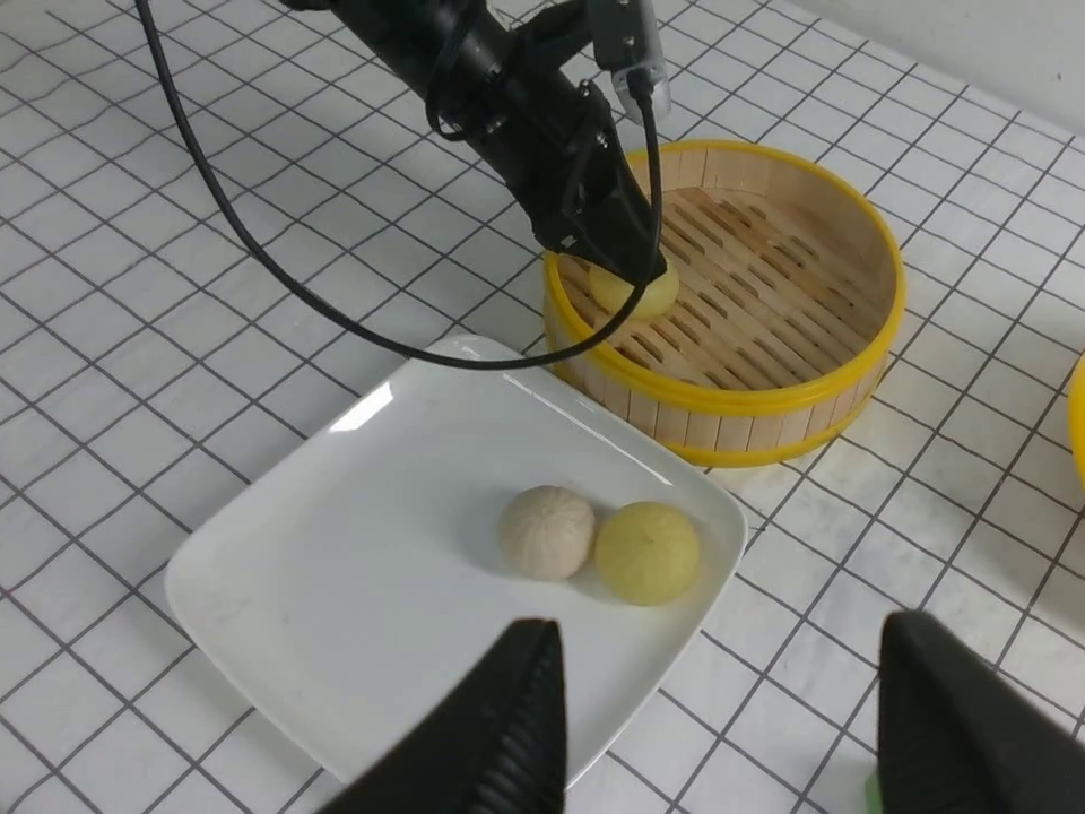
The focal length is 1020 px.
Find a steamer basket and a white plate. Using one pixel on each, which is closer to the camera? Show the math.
Steamer basket: at (739, 377), depth ≈ 61.9 cm
White plate: at (347, 595), depth ≈ 54.3 cm
Comparison: 54.3 < 61.9
Closer to the camera: white plate
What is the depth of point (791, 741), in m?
0.516
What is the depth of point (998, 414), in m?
0.654
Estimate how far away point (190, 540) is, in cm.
53.4
